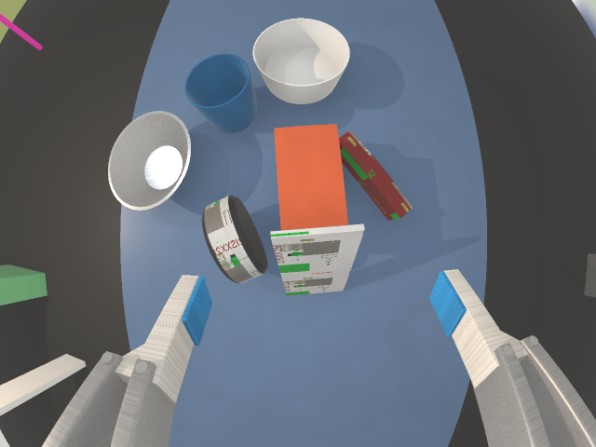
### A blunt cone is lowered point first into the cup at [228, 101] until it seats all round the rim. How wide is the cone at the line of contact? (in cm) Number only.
6.7

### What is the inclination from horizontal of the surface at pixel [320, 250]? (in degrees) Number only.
59

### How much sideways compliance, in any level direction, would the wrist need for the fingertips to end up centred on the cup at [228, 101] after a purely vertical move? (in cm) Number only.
20.6

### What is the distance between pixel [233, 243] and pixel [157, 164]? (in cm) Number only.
17.8

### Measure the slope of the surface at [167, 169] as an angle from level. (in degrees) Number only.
0

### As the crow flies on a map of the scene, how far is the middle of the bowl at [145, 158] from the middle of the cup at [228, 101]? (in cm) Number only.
11.5

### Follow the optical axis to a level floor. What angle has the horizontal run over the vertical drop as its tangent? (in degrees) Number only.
3

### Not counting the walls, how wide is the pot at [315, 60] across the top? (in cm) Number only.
11.0

